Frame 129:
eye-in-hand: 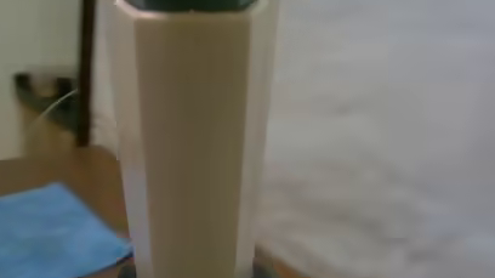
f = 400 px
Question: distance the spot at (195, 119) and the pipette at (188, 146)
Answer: roughly 0.4cm

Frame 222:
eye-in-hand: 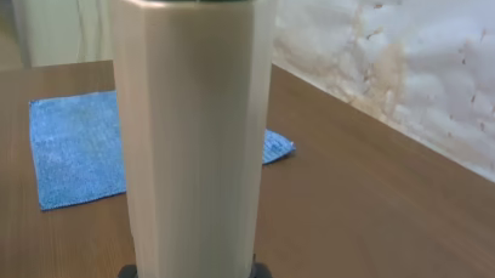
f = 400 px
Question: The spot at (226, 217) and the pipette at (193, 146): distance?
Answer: roughly 1.4cm

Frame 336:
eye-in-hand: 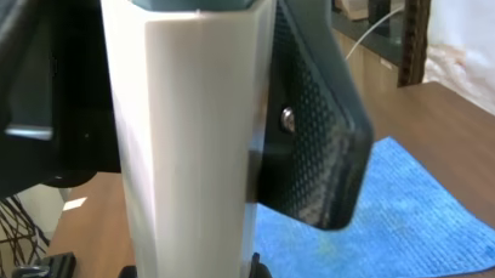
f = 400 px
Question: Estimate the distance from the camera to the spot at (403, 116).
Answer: roughly 82.4cm

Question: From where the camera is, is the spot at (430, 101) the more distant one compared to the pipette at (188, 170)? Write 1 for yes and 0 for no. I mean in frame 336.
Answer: 1

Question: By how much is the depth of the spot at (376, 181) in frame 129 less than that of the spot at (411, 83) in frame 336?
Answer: 49.5cm

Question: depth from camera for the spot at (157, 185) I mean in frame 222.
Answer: roughly 6.0cm

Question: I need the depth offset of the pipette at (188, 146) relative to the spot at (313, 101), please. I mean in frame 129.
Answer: roughly -52.2cm

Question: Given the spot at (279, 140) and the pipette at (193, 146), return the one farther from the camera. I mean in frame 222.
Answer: the spot at (279, 140)

